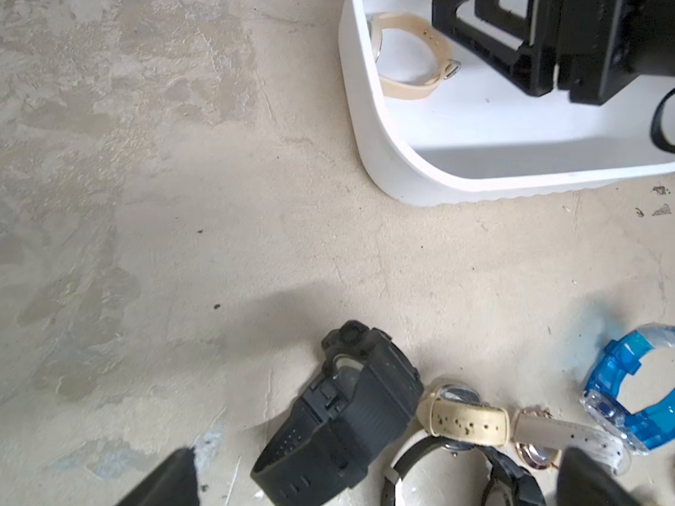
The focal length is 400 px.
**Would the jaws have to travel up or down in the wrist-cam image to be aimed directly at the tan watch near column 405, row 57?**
Up

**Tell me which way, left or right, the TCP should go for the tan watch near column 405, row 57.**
Right

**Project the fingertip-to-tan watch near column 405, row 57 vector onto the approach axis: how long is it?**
23.9 centimeters

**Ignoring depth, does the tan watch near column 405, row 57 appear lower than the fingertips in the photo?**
No

